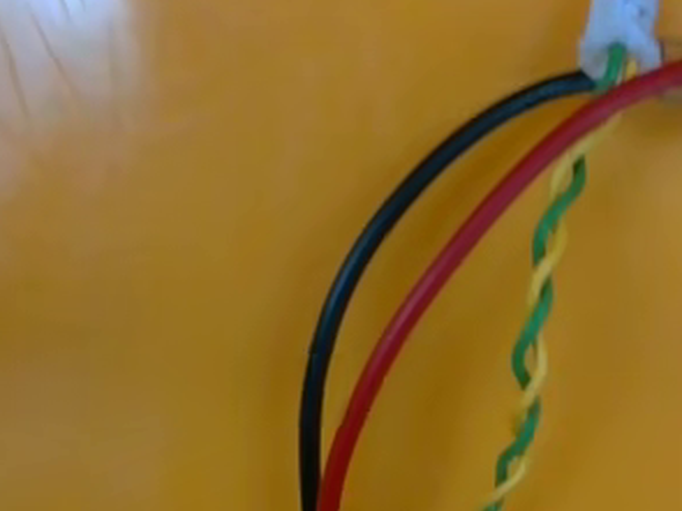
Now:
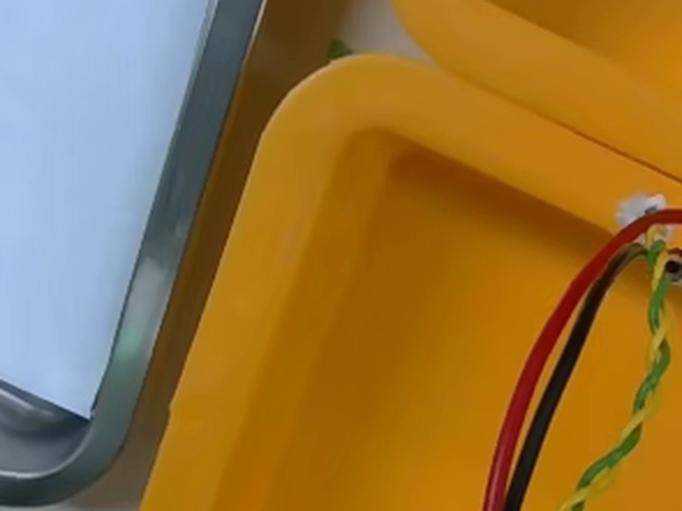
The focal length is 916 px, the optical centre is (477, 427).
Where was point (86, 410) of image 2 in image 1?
out of view
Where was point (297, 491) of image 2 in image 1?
out of view
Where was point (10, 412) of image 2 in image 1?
out of view
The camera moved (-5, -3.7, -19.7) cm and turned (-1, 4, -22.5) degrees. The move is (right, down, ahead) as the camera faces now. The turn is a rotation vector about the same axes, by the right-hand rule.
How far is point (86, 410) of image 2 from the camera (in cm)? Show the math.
Match in image 1: out of view, so can't triangulate
Estimated depth ≈ 27.3 cm
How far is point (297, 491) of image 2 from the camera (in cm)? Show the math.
Match in image 1: out of view, so can't triangulate
Estimated depth ≈ 28.4 cm
